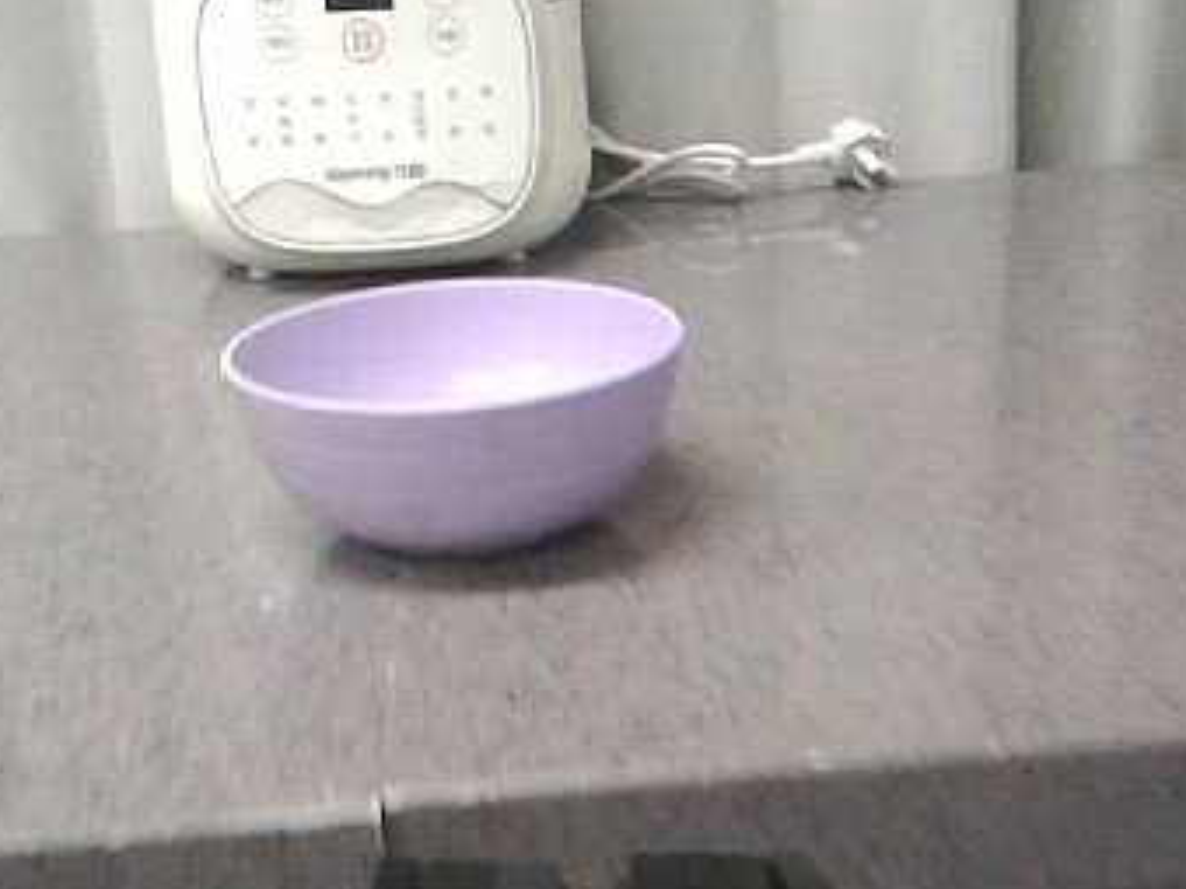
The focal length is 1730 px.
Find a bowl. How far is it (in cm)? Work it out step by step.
Pixel: (439, 418)
Opposite edges: (243, 414), (662, 414)
Size in pixels = 662 - 243 = 419 px
Real size: about 11.5 cm
Depth = focal length * real size / size in pixels = 1730 * 11.5 / 419 = 47.5 cm
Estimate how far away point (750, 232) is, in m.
0.88
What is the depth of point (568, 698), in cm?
41.4
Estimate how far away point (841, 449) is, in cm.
56.9
